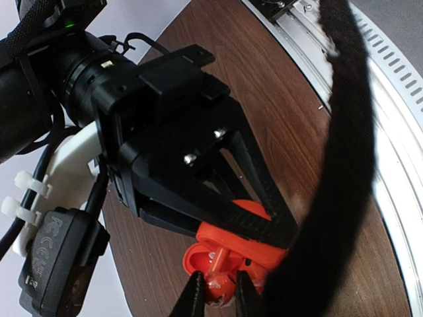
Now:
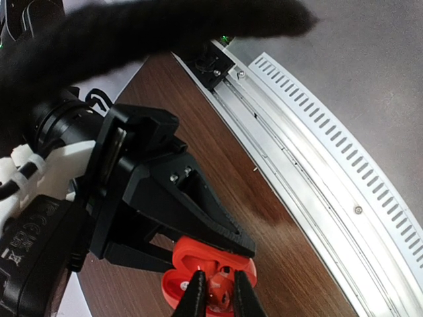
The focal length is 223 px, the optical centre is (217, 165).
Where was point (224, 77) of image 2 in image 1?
[288, 10]
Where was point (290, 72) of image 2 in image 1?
[363, 12]
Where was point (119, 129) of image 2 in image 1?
moved
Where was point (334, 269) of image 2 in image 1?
[393, 232]
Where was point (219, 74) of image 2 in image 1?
[283, 6]
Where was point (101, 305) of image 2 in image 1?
[125, 249]
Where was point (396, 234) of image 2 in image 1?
out of view
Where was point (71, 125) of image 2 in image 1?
moved
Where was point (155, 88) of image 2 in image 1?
[207, 20]
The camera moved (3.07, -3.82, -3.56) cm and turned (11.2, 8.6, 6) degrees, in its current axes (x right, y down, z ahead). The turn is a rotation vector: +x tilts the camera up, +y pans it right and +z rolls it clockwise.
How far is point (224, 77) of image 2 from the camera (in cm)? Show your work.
In image 1: (288, 10)
Lens distortion: too large to triangulate
Depth by eye ≈ 37.5 cm
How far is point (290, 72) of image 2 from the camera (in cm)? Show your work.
In image 1: (363, 12)
Lens distortion: too large to triangulate
Depth by eye ≈ 31.0 cm
